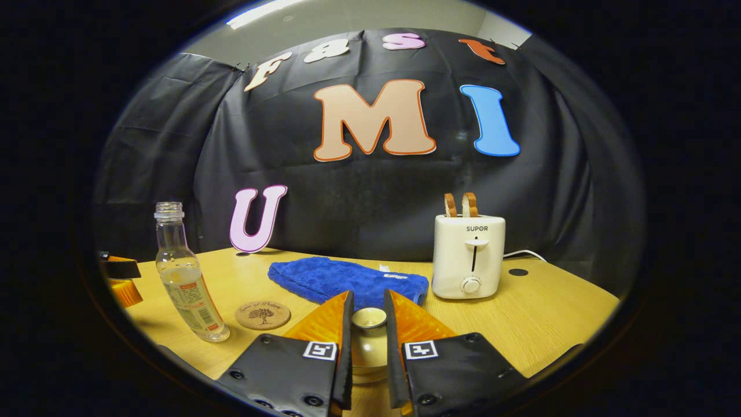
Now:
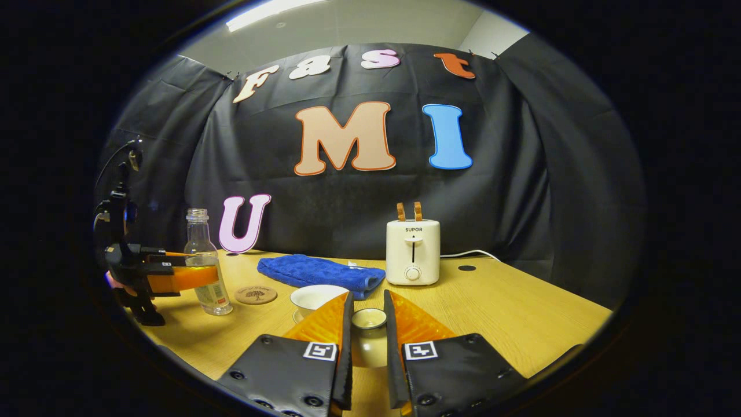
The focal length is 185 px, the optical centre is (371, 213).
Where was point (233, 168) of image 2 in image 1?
[245, 157]
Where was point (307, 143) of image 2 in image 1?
[328, 124]
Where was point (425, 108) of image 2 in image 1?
[462, 88]
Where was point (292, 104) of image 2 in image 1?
[309, 85]
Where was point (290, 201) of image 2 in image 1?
[310, 192]
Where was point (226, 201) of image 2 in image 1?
[237, 195]
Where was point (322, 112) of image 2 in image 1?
[345, 90]
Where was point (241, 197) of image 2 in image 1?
[253, 189]
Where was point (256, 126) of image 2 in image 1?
[269, 110]
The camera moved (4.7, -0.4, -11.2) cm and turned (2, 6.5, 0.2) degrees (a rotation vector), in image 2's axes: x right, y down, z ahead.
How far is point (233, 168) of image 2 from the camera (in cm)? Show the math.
In image 1: (245, 157)
Lens distortion: too large to triangulate
Depth ≈ 72.1 cm
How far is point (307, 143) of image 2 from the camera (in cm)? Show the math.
In image 1: (328, 124)
Lens distortion: too large to triangulate
Depth ≈ 65.4 cm
